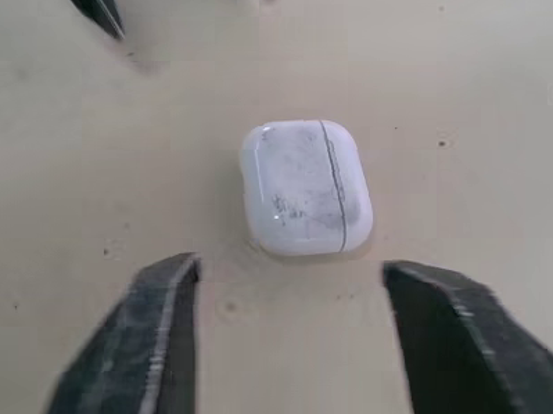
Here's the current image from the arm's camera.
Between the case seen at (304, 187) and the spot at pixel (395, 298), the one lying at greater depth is the case seen at (304, 187).
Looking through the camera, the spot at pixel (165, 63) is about 21.9 centimeters away.
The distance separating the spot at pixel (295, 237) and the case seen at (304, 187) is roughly 1.9 centimeters.
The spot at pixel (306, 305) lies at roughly 17.8 centimeters from the camera.
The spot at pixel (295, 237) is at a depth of 18.8 centimeters.
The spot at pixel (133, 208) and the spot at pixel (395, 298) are 11.8 centimeters apart.
